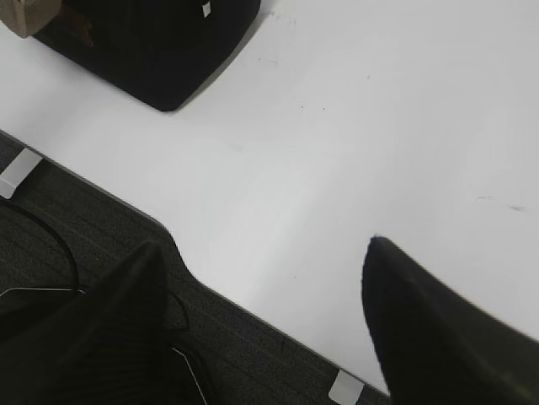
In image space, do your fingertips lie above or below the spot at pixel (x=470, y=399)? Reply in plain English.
In the frame, the fingertips are above the spot at pixel (x=470, y=399).

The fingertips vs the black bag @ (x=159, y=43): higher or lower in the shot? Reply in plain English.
The fingertips are lower in the shot.

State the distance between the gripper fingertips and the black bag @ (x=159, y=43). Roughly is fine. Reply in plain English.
Measured at the fingertips, my distance to the black bag @ (x=159, y=43) is 10 in.

